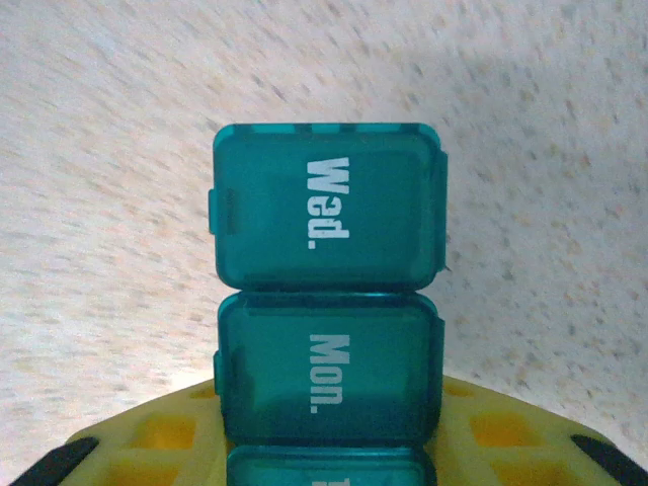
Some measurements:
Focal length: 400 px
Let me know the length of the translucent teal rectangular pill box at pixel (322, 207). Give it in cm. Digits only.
4.1
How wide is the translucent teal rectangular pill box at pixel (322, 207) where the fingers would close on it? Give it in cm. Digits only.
2.8
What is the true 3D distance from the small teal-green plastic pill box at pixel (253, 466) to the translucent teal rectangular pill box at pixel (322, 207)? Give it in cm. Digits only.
4.8
